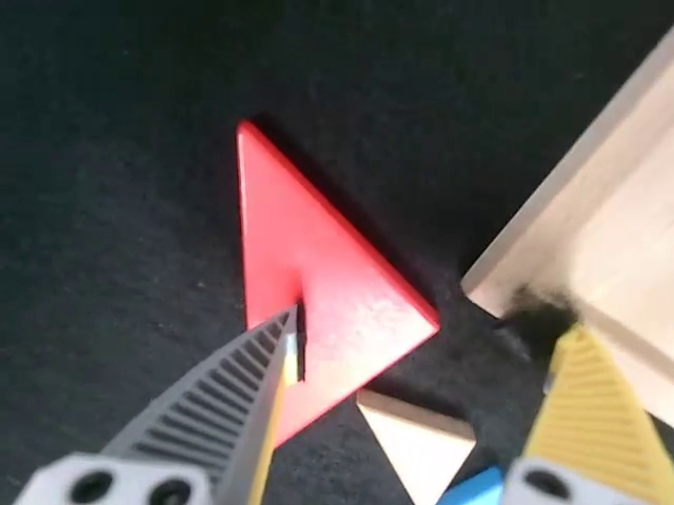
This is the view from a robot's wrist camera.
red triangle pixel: x=328, y=263
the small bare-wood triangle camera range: 12.8 cm
